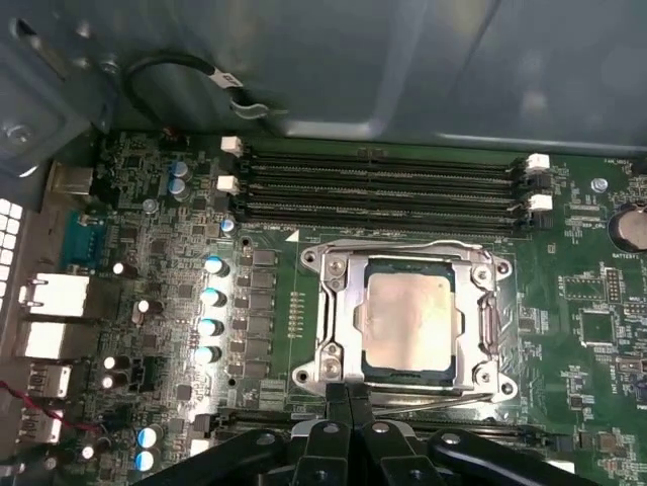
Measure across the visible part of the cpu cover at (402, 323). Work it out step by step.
Actual size ≈ 8.5 cm
Opposite edges: (318, 323), (500, 325)
Apparent size = √((500 - 318)² + (325 - 323)²) = 182 px
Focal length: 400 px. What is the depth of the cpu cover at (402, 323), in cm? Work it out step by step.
Distance = focal length × actual size / apparent size = 400 × 8.5 / 182 = 18.7 cm
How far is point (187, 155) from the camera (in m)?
0.207
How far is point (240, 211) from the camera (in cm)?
18.7
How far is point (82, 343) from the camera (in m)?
0.173
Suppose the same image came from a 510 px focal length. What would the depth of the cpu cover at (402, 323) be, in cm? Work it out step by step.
Distance = focal length × actual size / apparent size = 510 × 8.5 / 182 = 23.8 cm
